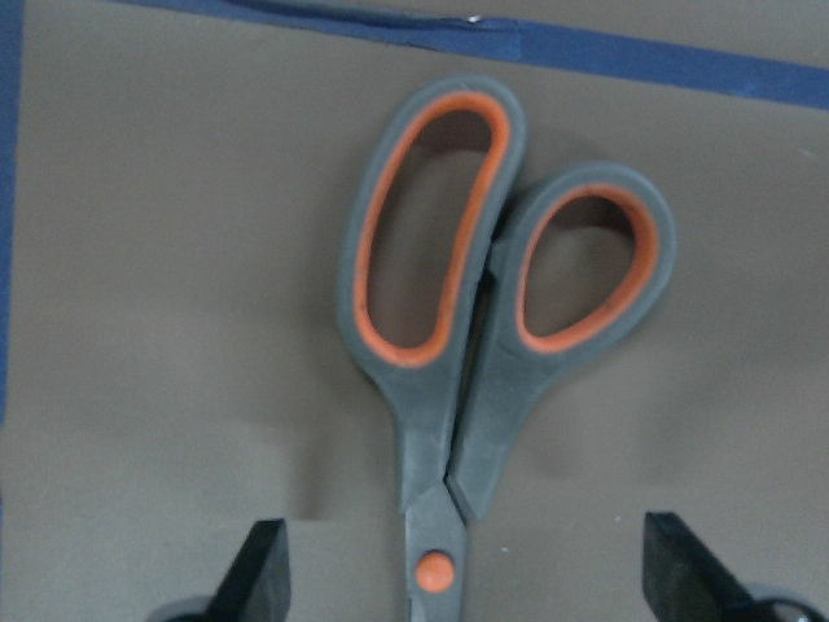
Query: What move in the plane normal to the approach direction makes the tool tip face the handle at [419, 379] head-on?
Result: Left 0.011 metres and up 0.043 metres
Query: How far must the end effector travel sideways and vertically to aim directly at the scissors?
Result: Left 0.003 metres and up 0.025 metres
